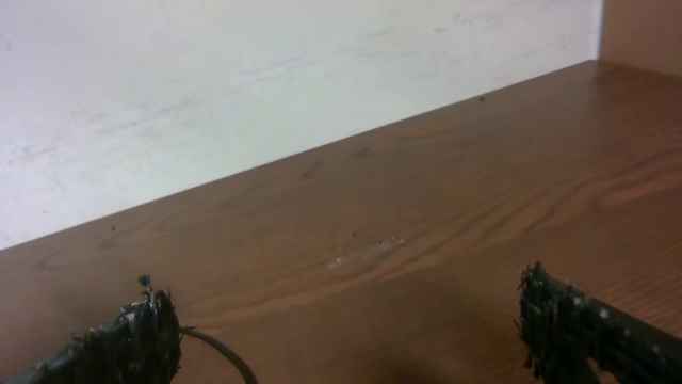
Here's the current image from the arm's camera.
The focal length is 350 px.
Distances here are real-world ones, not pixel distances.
est. distance the spot at pixel (240,110) to the spot at pixel (98,202):
0.303 meters.
the spot at pixel (325,100) range from camera:
0.573 meters.
the spot at pixel (486,127) distance from viewpoint:
0.504 meters.
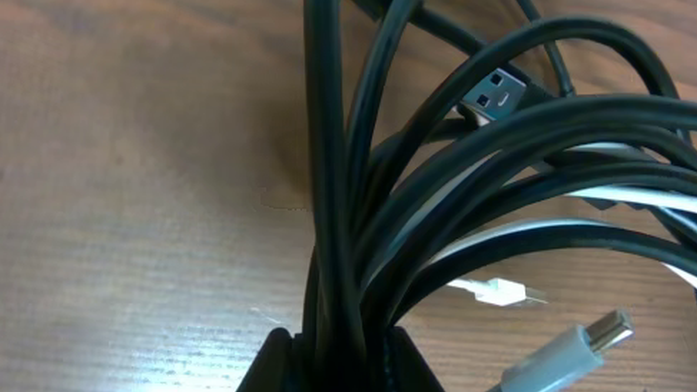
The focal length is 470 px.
est. distance the spot at pixel (643,192) to the spot at pixel (36,162):
0.198 meters.
the spot at pixel (156,203) range from camera:
0.182 meters.
the spot at pixel (136,179) distance from viewpoint:
0.181 meters.
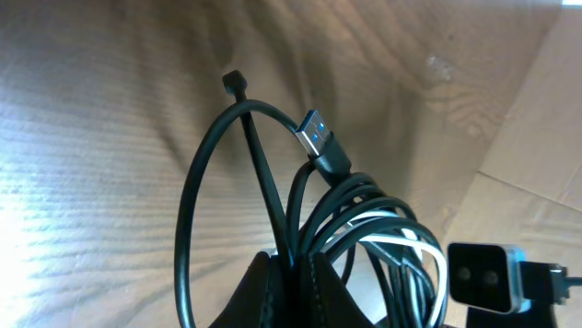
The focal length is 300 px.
est. distance the spot at pixel (234,26) to the spot at pixel (102,213):
0.120 meters.
the spot at pixel (234,26) range from camera:
0.161 meters.
the spot at pixel (102,213) distance from viewpoint:
0.154 meters.
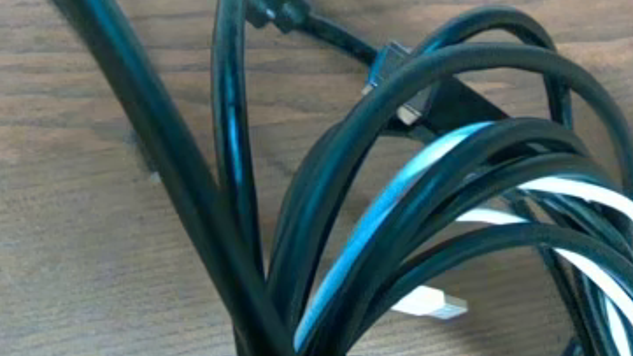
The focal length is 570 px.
est. distance the spot at pixel (85,235) to the spot at pixel (502,95):
0.220 meters.
the spot at pixel (42,218) range from camera:
0.247 meters.
the spot at pixel (85,235) distance from viewpoint:
0.249 meters.
